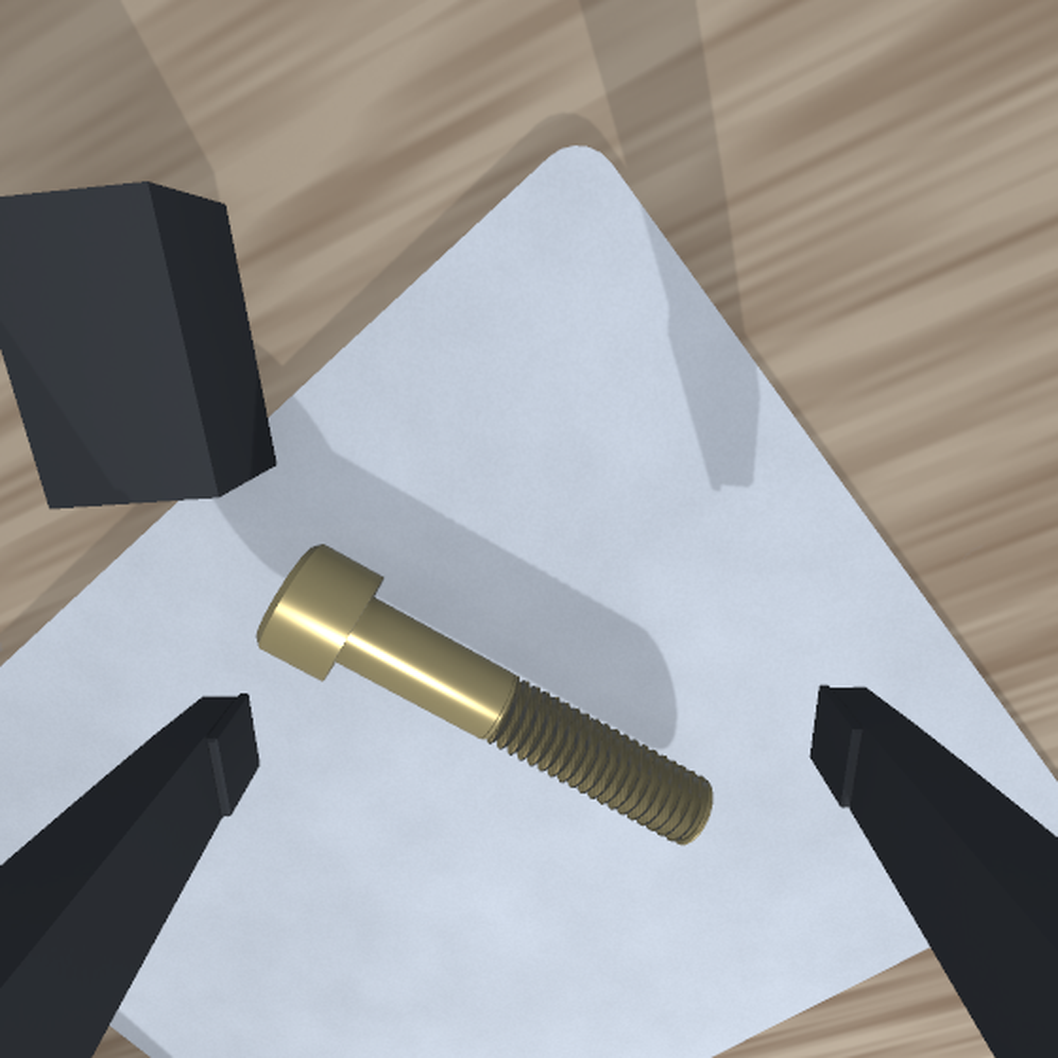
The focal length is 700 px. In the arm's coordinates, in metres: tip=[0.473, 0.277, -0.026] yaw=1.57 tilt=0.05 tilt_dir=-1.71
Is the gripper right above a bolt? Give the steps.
Bolt: pixel (473, 694)
Going straight down, the gripper lands at: (539, 657)
Offset right in the picture ≈ -0.013 m
Offset up in the picture ≈ 0.002 m
Picture right, in the arm's axes = (cos(yaw), sin(yaw)) = (cos(1.57), sin(1.57)) = (0.001, 1.000)
Picture up, in the arm's axes = (-sin(yaw), cos(yaw)) = (-1.000, 0.001)
Move = offset right * picture right + offset up * picture up = -0.013 * (0.001, 1.000) + 0.002 * (-1.000, 0.001) = (-0.002, -0.013) m
Target = tip + move = (0.473, 0.277) + (-0.002, -0.013) = (0.471, 0.264) m
Length of the move = sqrt((-0.002)^2 + (-0.013)^2) = 0.013 m
Lined up (within 0.02 m)? 0.013 < 0.02, so yes
